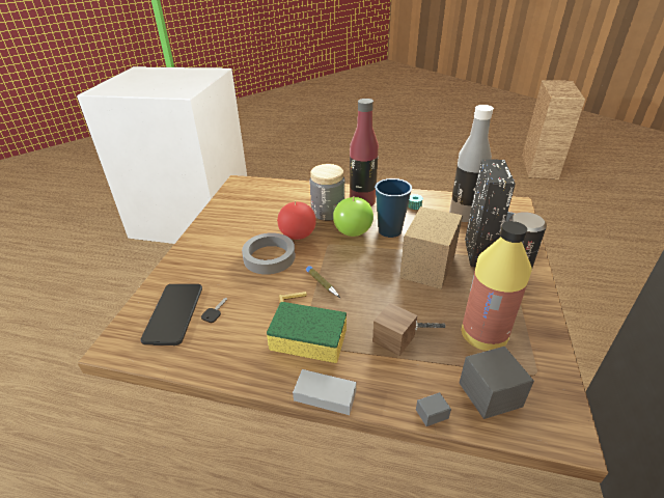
Query: How far is the point at (413, 446) from the key at pixel (213, 312)?
a: 2.954 m
b: 0.446 m
c: 0.838 m
d: 1.573 m
Result: c
Query: Which sits in front relative to the camera, the key at pixel (213, 312) or the box at pixel (325, 391)?
a: the key
b: the box
Result: b
Query: Can you see whether the point at (396, 149) or the cup at pixel (391, 205) is farther from the camera?
a: the point at (396, 149)
b: the cup at pixel (391, 205)
Result: a
Query: the depth at the point at (334, 362)?
a: 0.272 m
b: 0.649 m
c: 0.420 m
Result: b
Query: What's the range from the camera to the point at (142, 435)?
a: 0.277 m
b: 0.778 m
c: 1.302 m
d: 0.464 m
Result: c
Query: What's the distance from my viewpoint to the point at (326, 393)?
a: 0.589 m
b: 0.283 m
c: 0.136 m
d: 0.066 m
Result: a
Query: Compare the point at (502, 341) with the point at (413, 446): which one is closer to the camera?
a: the point at (413, 446)
b: the point at (502, 341)
Result: b
